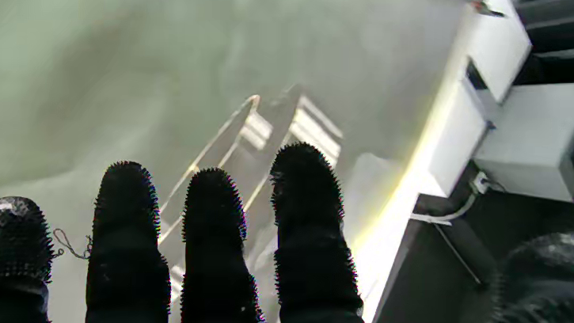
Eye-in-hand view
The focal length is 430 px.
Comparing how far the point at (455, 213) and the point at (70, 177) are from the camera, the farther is the point at (455, 213).
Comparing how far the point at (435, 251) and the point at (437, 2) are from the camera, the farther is the point at (435, 251).
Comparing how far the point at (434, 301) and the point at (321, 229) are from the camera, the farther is the point at (434, 301).
